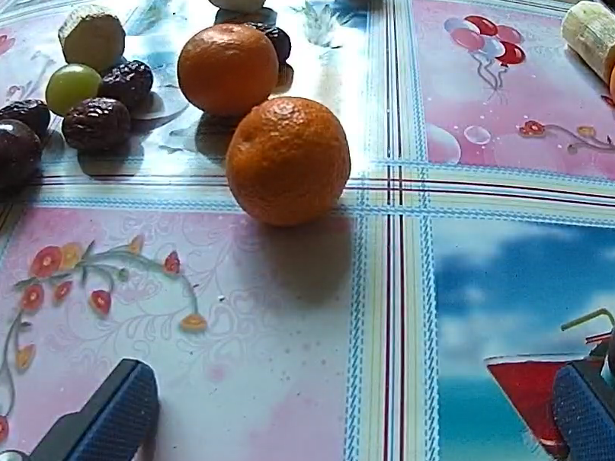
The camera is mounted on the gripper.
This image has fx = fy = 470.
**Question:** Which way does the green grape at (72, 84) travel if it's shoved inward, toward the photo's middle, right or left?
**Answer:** Right.

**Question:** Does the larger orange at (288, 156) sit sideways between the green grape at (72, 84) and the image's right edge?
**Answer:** Yes.

